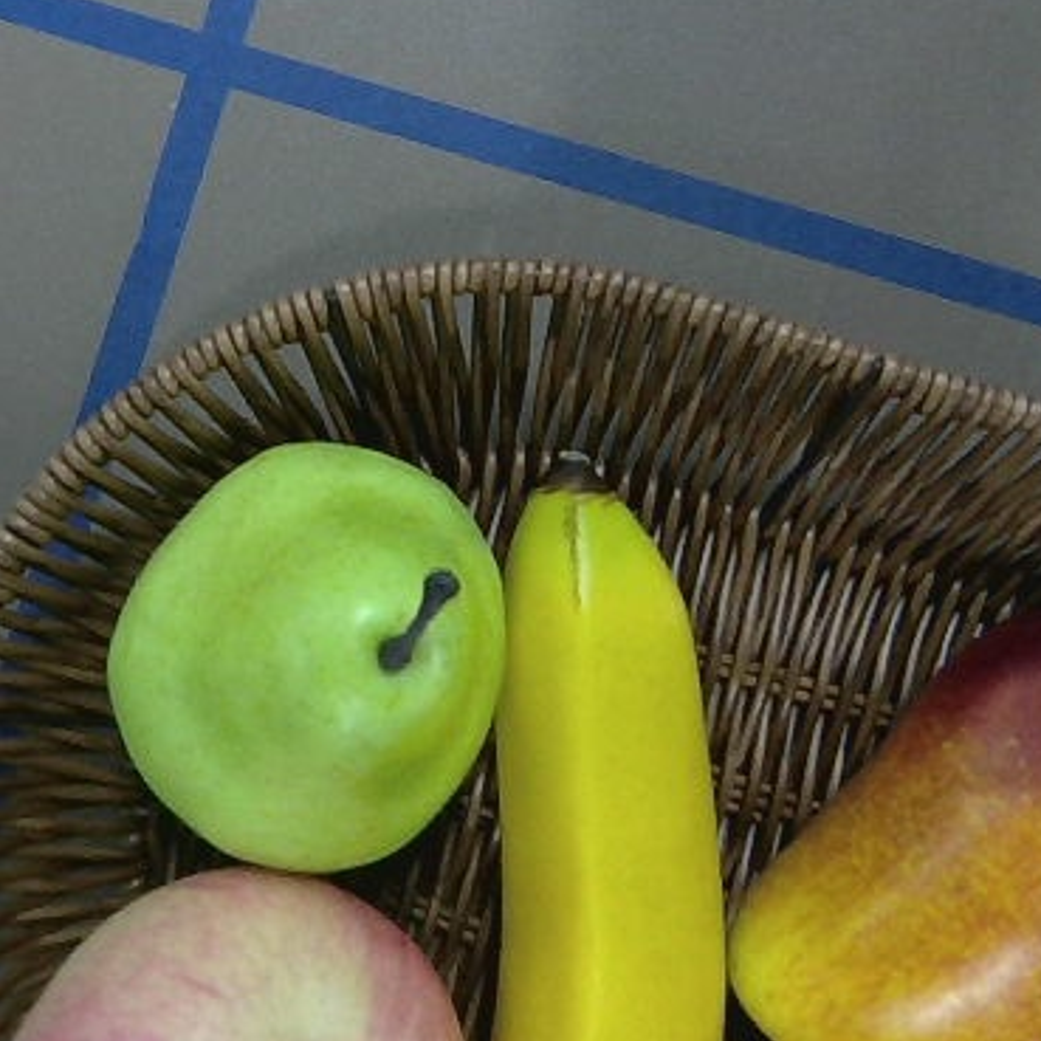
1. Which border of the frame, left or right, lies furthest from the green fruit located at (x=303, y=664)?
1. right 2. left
1. right
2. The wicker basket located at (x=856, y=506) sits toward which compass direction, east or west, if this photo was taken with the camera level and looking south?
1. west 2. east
1. west
